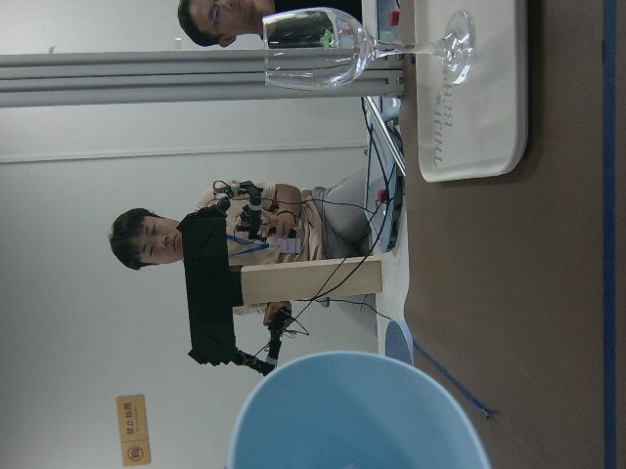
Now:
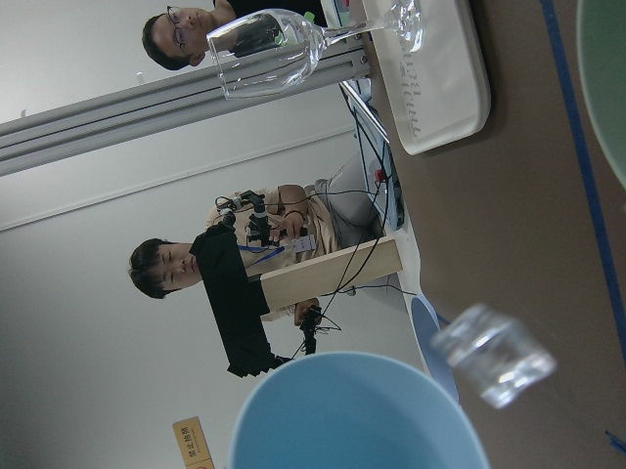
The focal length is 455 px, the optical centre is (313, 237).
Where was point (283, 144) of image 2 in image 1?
[290, 144]
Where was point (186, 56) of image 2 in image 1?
[217, 35]
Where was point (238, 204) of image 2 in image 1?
[235, 192]
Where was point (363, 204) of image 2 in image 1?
[356, 220]
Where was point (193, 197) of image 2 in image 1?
[189, 175]
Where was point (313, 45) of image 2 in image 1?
[363, 53]
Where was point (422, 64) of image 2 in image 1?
[460, 98]
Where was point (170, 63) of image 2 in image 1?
[200, 38]
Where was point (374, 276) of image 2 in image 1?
[352, 292]
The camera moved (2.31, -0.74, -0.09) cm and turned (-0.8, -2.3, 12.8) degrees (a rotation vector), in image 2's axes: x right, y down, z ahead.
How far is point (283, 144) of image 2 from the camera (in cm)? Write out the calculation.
In image 1: (290, 144)
Lens distortion: small
Without the rotation = (290, 144) rotated by (0.8, 2.3, -12.8) degrees = (287, 143)
Parallax in x = 287 - 283 = 4 px, too small to triangulate
Depth by eye ≈ 250.1 cm
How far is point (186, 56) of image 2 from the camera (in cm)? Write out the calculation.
In image 1: (217, 35)
Lens distortion: small
Without the rotation = (217, 35) rotated by (0.8, 2.3, -12.8) degrees = (193, 54)
Parallax in x = 193 - 186 = 7 px, too small to triangulate
Depth by eye ≈ 158.2 cm
